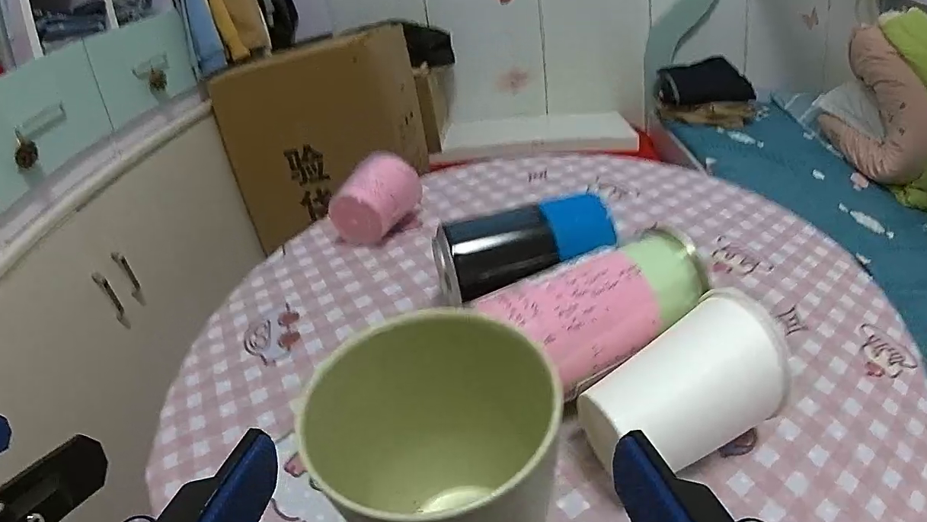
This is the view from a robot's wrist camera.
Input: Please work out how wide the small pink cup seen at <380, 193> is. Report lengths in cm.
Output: 5.8 cm
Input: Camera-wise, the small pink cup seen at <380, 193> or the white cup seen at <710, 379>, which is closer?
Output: The white cup
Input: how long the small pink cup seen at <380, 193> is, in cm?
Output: 8.8 cm
